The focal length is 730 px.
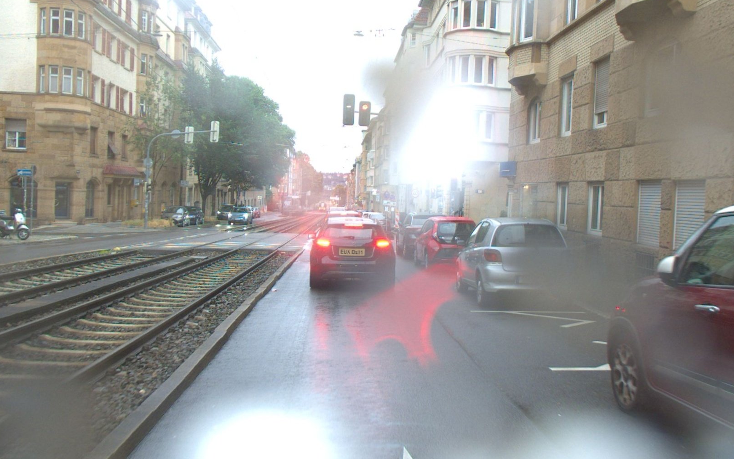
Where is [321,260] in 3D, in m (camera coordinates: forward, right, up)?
(14.59, -0.91, -0.58)

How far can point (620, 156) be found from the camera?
18.3m

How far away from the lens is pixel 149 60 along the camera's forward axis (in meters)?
58.0

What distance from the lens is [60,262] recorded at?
62.3 feet

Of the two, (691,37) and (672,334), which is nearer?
(672,334)

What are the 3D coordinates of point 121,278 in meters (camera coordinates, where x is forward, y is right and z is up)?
(14.44, -4.84, -0.92)

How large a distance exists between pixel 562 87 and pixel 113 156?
37.1m

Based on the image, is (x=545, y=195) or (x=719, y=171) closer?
(x=719, y=171)

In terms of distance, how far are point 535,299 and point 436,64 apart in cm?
4418

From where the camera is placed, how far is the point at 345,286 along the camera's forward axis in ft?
49.1

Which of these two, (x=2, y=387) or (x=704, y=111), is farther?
(x=704, y=111)

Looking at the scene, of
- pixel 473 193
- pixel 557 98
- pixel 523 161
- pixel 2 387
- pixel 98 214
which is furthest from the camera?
pixel 98 214

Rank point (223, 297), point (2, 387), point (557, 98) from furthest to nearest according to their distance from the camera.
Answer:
point (557, 98)
point (223, 297)
point (2, 387)

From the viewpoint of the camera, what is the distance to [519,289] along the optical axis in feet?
40.7

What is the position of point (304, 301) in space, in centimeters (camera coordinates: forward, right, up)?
(1256, -107, -117)

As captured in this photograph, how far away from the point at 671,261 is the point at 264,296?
8888 mm

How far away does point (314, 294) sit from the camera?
1417 cm

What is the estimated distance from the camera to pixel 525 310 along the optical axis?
12050mm

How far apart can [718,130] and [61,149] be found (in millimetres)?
39661

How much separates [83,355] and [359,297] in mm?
7214

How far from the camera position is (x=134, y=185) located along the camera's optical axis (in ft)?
187

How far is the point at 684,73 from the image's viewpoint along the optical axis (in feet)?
50.0

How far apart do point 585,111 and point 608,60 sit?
1671mm
